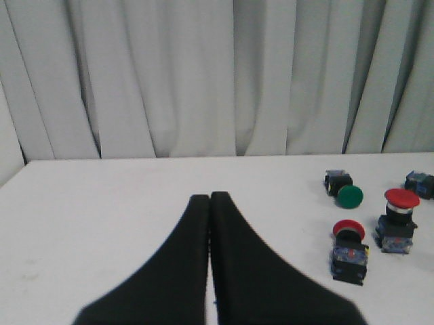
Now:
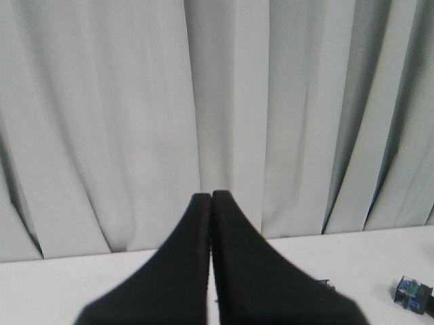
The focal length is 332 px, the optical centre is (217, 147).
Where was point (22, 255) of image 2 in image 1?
[85, 152]
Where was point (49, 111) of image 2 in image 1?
[119, 17]
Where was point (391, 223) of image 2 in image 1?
[407, 146]
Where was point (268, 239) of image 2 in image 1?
[292, 155]
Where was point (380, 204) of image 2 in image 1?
[396, 124]
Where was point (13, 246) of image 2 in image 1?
[78, 144]
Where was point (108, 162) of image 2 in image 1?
[161, 67]
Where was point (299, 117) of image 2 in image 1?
[322, 31]
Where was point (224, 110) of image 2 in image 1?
[258, 21]
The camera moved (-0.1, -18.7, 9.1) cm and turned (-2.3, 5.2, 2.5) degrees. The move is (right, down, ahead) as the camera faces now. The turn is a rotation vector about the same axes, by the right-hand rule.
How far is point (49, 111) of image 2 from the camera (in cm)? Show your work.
In image 1: (119, 17)
Lens distortion: small
Corrected for the turn = (119, 17) rotated by (2.3, -5.2, -2.5) degrees = (77, 2)
Disparity in y = 2 - 111 = -109 px
Pixels from centre = 2 - 147 = -145 px
Depth = (focal length · move down - pixels from centre · move ahead) / disparity = (332 · (-18.7) - (-145) · 9.1) / (-109) = (-6208.4 - (-1319.5)) / (-109) = -4888.9 / (-109) = 44.9 cm
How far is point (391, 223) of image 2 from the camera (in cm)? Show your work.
In image 1: (407, 146)
Lens distortion: small
Corrected for the turn = (407, 146) rotated by (2.3, -5.2, -2.5) degrees = (369, 126)
Disparity in y = 126 - 223 = -97 px
Pixels from centre = 126 - 147 = -21 px
Depth = (focal length · move down - pixels from centre · move ahead) / disparity = (332 · (-18.7) - (-21) · 9.1) / (-97) = (-6208.4 - (-191.1)) / (-97) = -6017.3 / (-97) = 62.0 cm
